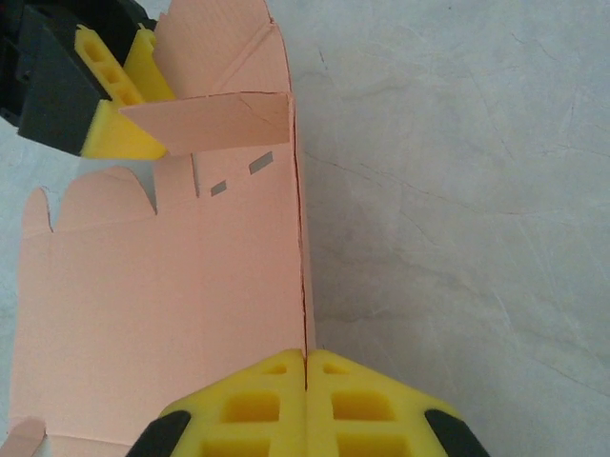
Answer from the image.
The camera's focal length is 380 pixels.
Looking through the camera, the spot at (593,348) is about 15.9 centimetres away.
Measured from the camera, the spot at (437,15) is 24.1 centimetres away.
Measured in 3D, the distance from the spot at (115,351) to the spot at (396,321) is 17.4 centimetres.
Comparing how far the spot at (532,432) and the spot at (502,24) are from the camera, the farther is the spot at (502,24).
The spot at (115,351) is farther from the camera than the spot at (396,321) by 4.2 centimetres.
